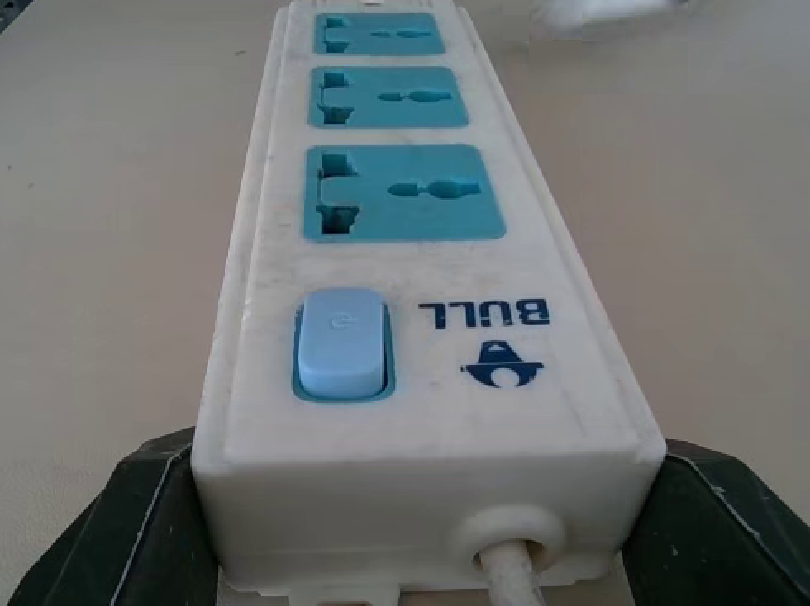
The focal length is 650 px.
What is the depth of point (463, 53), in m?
0.160
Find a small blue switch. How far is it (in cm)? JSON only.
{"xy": [343, 319], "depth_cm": 8.5}
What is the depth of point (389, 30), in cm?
16.8
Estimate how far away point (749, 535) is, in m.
0.064
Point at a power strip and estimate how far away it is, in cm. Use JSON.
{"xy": [424, 400], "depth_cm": 8.1}
